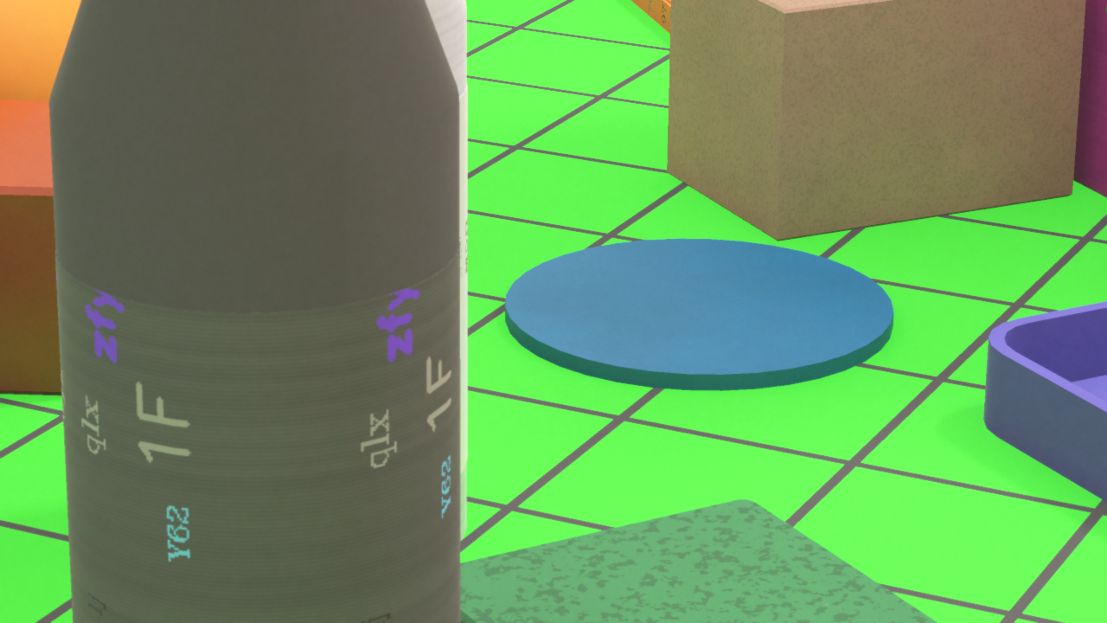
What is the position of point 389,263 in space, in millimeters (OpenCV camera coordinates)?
(-23, -7, 465)

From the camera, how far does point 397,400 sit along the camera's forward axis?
1.554 ft

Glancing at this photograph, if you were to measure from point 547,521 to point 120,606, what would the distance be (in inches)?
7.86

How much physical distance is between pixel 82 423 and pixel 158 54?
6.0cm

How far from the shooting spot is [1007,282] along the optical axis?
81.0cm

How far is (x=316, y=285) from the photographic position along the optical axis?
46.0 cm

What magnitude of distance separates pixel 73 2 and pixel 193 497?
37.2 centimetres

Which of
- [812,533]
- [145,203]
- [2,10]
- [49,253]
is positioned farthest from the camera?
[2,10]

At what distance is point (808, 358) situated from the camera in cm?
74.9

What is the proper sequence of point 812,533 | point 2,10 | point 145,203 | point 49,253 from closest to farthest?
point 145,203
point 812,533
point 49,253
point 2,10

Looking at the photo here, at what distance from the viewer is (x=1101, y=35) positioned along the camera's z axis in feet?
2.830

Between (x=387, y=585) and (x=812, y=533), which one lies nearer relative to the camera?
(x=387, y=585)

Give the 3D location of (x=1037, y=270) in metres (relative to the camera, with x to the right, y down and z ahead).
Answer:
(0.121, -0.010, 0.819)

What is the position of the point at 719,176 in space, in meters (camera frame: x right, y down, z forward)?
(0.044, -0.035, 0.860)

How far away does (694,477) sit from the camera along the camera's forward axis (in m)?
0.695

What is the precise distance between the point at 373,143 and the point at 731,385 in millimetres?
294

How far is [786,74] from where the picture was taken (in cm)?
82.1

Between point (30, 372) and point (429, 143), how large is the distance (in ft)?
0.936

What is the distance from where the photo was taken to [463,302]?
2.123 feet

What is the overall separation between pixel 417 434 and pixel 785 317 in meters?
0.305

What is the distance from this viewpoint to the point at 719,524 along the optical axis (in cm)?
58.7

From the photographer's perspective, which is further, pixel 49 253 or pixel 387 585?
pixel 49 253

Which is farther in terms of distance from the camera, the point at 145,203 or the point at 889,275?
the point at 889,275
